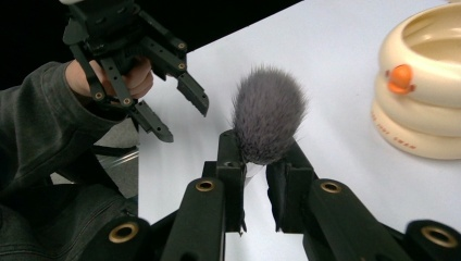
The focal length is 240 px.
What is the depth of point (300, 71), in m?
0.348
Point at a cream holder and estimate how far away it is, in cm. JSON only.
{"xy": [416, 102], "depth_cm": 17.9}
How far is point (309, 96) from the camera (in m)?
0.311
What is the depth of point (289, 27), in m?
0.432
